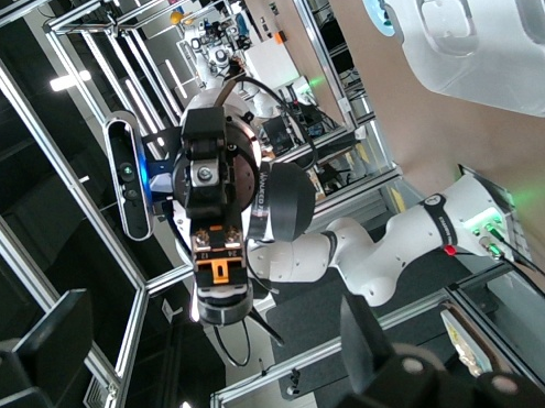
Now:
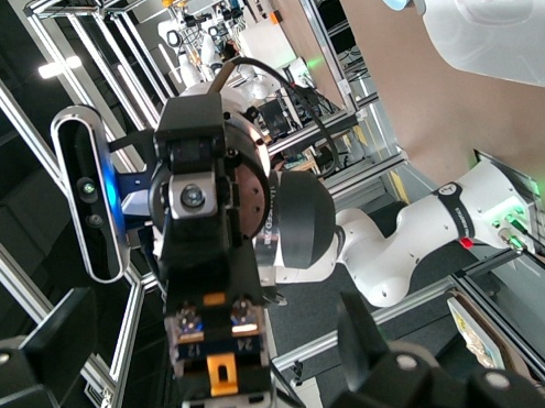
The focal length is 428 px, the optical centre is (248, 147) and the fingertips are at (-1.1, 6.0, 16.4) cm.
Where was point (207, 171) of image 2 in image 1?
[214, 158]
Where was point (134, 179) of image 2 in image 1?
[159, 165]
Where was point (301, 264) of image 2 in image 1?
[286, 236]
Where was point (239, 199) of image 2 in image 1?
[234, 178]
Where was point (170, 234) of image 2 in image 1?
[191, 197]
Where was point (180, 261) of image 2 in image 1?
[197, 209]
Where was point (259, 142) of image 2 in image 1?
[253, 139]
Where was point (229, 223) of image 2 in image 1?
[227, 192]
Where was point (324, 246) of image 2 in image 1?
[305, 224]
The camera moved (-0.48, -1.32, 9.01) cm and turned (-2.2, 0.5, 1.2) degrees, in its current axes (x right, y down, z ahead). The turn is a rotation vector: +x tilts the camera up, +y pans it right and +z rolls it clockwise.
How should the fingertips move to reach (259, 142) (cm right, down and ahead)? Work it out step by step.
Same point in image 1: (253, 139)
Lens distortion: small, but the shift is too small to rely on once the turn is undone
Depth by eye ≈ 28.1 cm
Right of the camera = (x - centre x) * depth / focal length = (259 - 248) * 28.1 / 428 = 0.7 cm
Down from the camera = (y - centre y) * depth / focal length = (142 - 147) * 28.1 / 428 = -0.3 cm
From the fingertips = (right, down, depth) - fingertips = (0.7, -0.3, 28.1) - (-1.1, 6.0, 16.4) = (1.8, -6.3, 11.7) cm
Is that point where the fingertips would close? no
